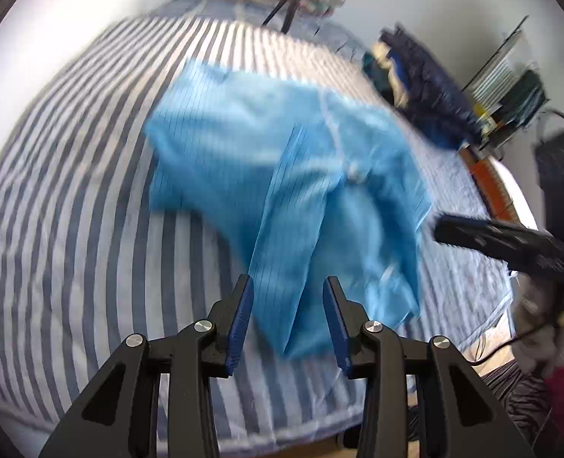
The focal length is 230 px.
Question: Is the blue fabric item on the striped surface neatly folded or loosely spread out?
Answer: Loosely spread out

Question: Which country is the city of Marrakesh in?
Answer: Morocco

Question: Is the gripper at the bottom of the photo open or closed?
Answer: Open

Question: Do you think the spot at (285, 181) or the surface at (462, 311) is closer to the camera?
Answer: spot at (285, 181)

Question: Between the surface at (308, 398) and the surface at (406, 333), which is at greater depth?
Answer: surface at (406, 333)

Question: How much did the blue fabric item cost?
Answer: Can't tell from the photo

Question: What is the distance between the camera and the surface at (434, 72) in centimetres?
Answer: 36.8

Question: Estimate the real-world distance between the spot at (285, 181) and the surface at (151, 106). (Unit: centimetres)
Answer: 18.5

